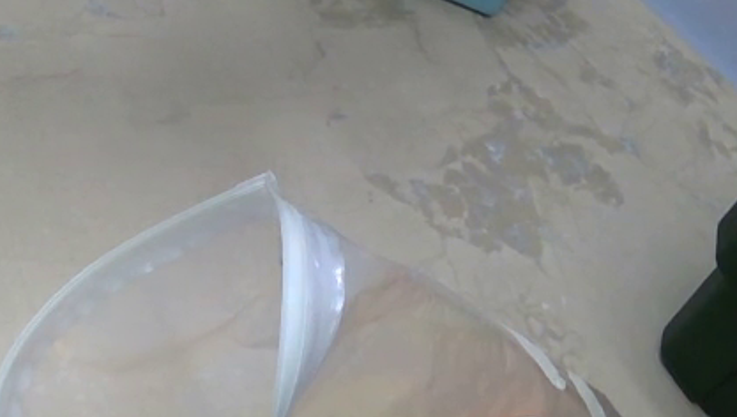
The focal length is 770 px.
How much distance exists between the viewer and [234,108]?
1.650 ft

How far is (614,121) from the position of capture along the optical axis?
58.3 centimetres

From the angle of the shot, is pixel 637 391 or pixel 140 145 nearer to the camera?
pixel 637 391

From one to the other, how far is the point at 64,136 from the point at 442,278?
24.3cm

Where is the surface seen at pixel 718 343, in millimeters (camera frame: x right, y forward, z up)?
(174, 402, -69)

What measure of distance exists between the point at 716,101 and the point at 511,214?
236 millimetres

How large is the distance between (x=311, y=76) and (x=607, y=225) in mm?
220

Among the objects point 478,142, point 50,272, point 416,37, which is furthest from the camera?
point 416,37

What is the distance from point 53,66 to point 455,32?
0.302 metres

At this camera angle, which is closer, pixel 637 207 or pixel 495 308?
pixel 495 308

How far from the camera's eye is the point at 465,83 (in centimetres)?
57.3

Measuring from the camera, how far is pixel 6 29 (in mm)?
506

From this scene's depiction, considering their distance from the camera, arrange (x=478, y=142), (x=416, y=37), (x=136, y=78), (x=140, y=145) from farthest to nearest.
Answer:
(x=416, y=37) → (x=478, y=142) → (x=136, y=78) → (x=140, y=145)

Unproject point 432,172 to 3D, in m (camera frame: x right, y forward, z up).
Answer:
(0.039, 0.505, 0.023)

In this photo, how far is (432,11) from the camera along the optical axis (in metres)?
0.626

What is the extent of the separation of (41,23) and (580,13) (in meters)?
0.430

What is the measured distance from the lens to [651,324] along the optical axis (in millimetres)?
464

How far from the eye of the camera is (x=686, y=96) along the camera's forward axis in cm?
62.4

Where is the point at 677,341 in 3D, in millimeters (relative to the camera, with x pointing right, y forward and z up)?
(165, 431, -73)

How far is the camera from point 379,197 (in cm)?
48.1

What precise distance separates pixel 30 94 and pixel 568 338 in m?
0.359

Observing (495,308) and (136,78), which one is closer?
(495,308)

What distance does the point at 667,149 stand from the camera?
57.6 centimetres
